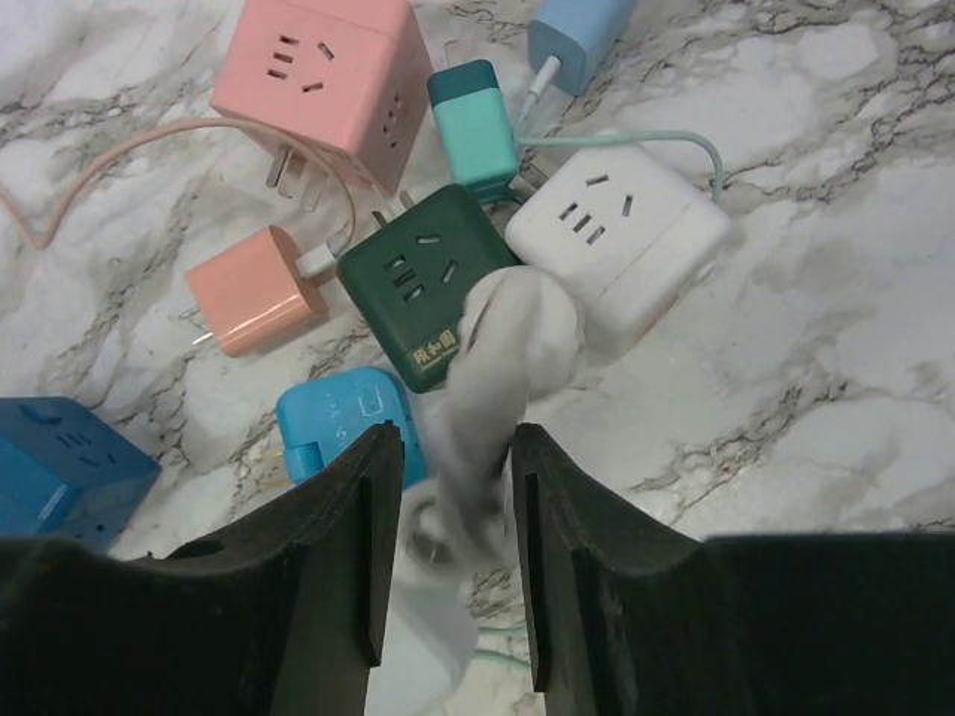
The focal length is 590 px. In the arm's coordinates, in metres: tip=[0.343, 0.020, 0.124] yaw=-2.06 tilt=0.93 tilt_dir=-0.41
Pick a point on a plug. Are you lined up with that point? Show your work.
Plug: at (333, 73)
Where the gripper would land if it went straight down: (457, 438)
Offset right in the picture ≈ -0.049 m
Offset up in the picture ≈ 0.124 m
Picture right, in the arm's axes = (cos(yaw), sin(yaw)) = (cos(-2.06), sin(-2.06)) = (-0.470, -0.883)
Picture up, in the arm's axes = (-sin(yaw), cos(yaw)) = (0.883, -0.470)
Move = offset right × picture right + offset up × picture up = -0.049 × (-0.470, -0.883) + 0.124 × (0.883, -0.470) = (0.133, -0.015) m
Goal = tip + move = (0.343, 0.020) + (0.133, -0.015) = (0.476, 0.005) m
Length of the move = √(0.133² + (-0.015)²) = 0.134 m
Lined up (within 0.02 m)? 0.134 ≥ 0.02, so no
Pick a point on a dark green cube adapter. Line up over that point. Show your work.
Dark green cube adapter: at (409, 276)
Where the gripper would land if it went straight down: (457, 438)
Offset right in the picture ≈ -0.023 m
Offset up in the picture ≈ 0.052 m
Picture right, in the arm's axes = (cos(yaw), sin(yaw)) = (cos(-2.06), sin(-2.06)) = (-0.470, -0.883)
Picture up, in the arm's axes = (-sin(yaw), cos(yaw)) = (0.883, -0.470)
Move = offset right × picture right + offset up × picture up = -0.023 × (-0.470, -0.883) + 0.052 × (0.883, -0.470) = (0.057, -0.004) m
Goal = tip + move = (0.343, 0.020) + (0.057, -0.004) = (0.400, 0.016) m
Length of the move = √(0.057² + (-0.004)²) = 0.057 m
Lined up already (within 0.02 m)? 0.057 ≥ 0.02, so no
